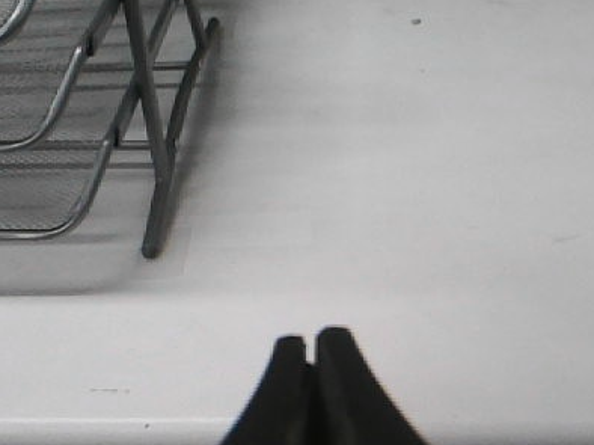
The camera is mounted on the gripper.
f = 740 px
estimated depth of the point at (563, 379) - 36.8 cm.
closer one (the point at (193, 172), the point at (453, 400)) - The point at (453, 400).
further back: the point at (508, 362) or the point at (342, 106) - The point at (342, 106).
